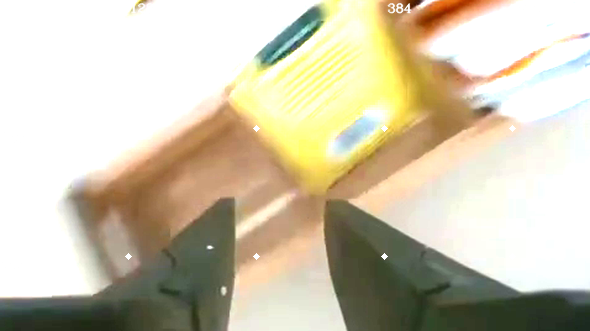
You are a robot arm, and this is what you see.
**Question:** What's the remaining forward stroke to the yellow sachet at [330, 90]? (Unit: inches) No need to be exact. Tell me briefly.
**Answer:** Still 3 inches.

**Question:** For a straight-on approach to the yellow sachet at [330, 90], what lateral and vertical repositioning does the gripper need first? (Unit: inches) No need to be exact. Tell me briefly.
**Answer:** Roughly 1 inch right and 1 inch up.

